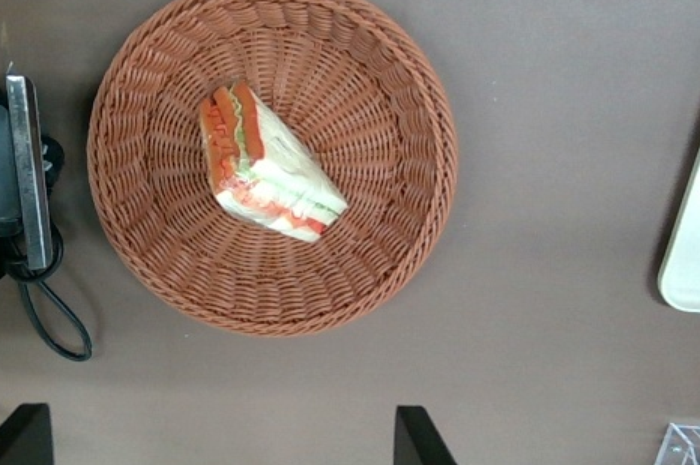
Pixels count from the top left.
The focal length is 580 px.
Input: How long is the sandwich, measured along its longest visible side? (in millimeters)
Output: about 145 millimeters
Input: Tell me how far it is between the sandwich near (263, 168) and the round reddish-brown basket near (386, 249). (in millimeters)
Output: about 169 millimeters
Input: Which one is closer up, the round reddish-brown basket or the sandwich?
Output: the sandwich
